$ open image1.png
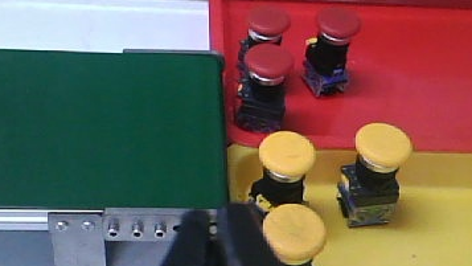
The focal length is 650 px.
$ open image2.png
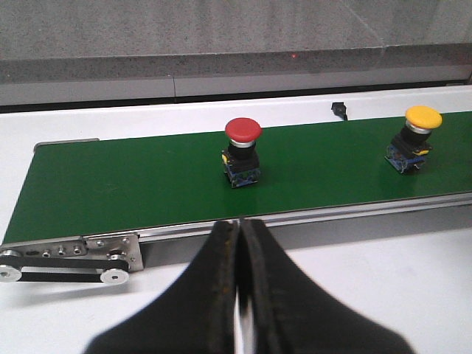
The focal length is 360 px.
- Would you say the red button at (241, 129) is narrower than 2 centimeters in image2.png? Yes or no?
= No.
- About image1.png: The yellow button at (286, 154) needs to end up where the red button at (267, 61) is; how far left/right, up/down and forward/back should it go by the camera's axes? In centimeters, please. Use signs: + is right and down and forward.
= [-0.6, -6.3, 6.8]
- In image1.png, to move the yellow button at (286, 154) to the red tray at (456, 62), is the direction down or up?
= up
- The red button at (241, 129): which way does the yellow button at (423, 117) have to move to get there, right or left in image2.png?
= left
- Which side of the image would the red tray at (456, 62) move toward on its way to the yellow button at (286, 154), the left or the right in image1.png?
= left
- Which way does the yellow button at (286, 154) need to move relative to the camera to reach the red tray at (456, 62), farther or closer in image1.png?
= farther
